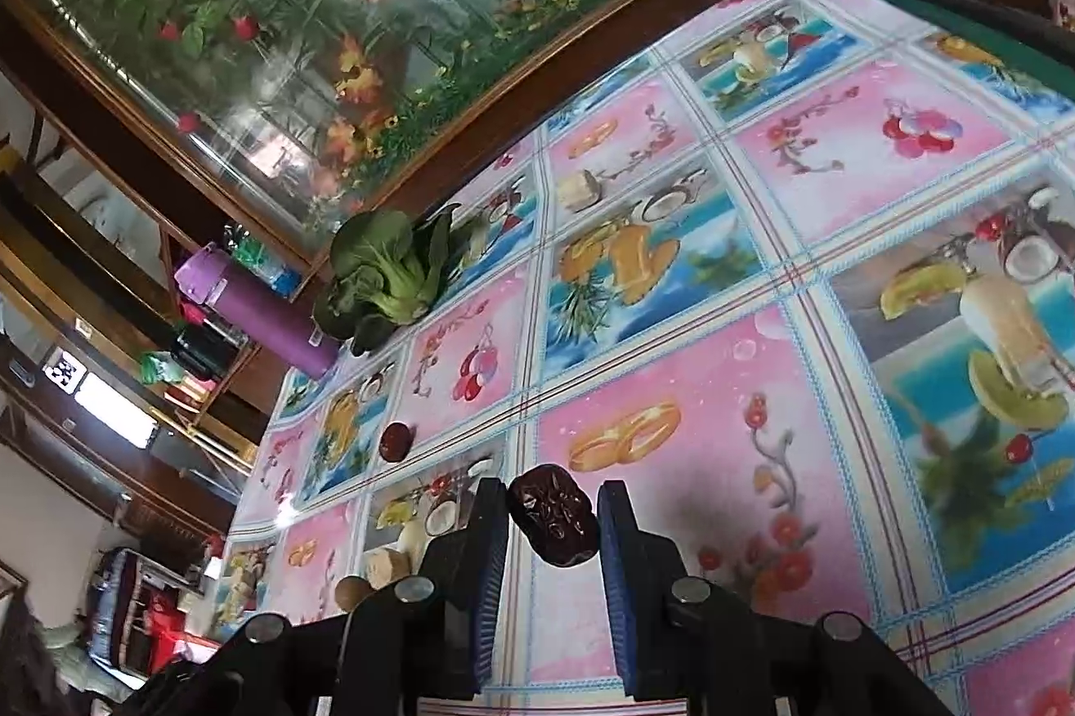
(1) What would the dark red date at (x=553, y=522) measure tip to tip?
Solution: It comes to about 2.6 cm.
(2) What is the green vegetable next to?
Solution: The green vegetable is next to the purple bottle.
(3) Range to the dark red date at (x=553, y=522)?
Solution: That's 11.3 cm.
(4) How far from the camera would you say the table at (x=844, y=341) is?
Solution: About 15.6 cm from the camera.
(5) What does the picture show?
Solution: A gripper holds a dark, wrinkled date over a table with a colorful patterned cloth, with a leafy green vegetable and a purple bottle further back.
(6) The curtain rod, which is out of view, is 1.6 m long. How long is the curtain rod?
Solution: 1.6 m
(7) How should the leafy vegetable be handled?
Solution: Gently, without crushing its leaves
